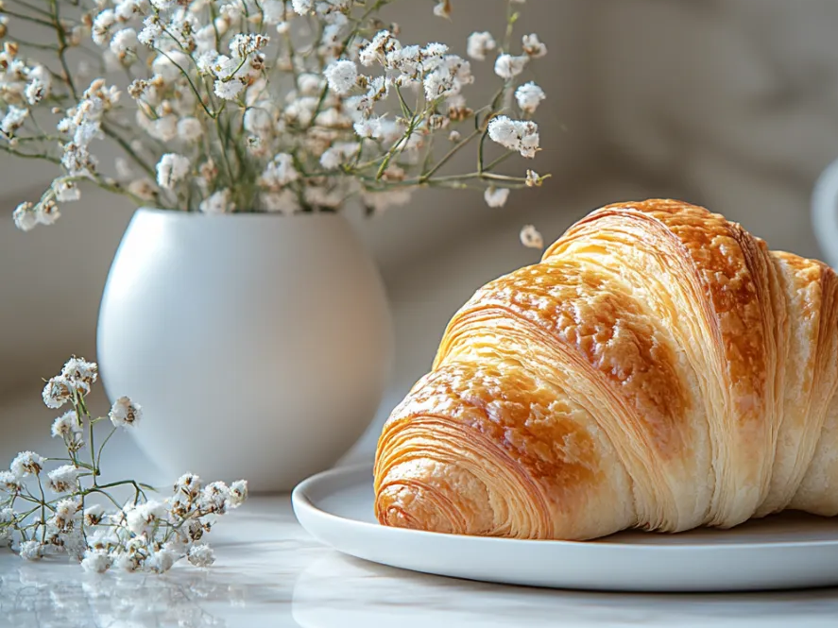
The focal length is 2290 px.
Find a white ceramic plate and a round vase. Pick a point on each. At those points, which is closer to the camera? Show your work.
White ceramic plate: pixel (682, 551), depth ~ 57.6 cm
Round vase: pixel (244, 343), depth ~ 69.7 cm
Compare the depths: 57.6 < 69.7
Closer: white ceramic plate
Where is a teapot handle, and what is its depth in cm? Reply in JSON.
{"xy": [837, 199], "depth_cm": 107.1}
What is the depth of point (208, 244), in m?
0.702
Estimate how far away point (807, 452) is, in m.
0.623
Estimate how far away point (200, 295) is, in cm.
69.8
